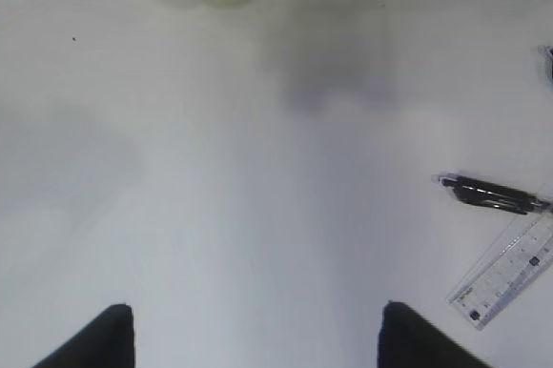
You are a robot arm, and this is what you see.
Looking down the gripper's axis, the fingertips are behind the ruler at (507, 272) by 17.1 cm.
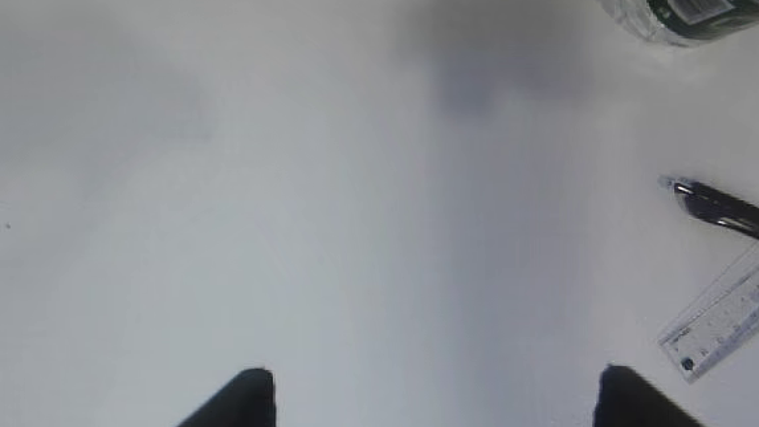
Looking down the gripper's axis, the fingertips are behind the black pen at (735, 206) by 20.3 cm.
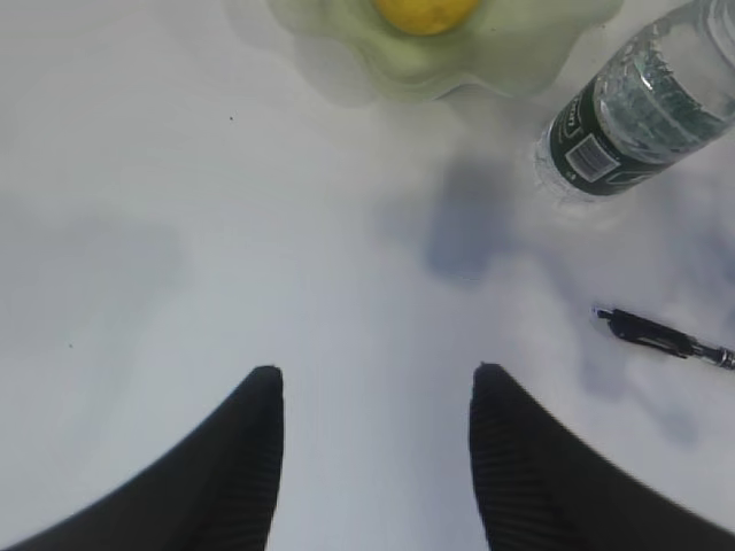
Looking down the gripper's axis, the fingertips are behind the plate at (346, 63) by 27.7 cm.
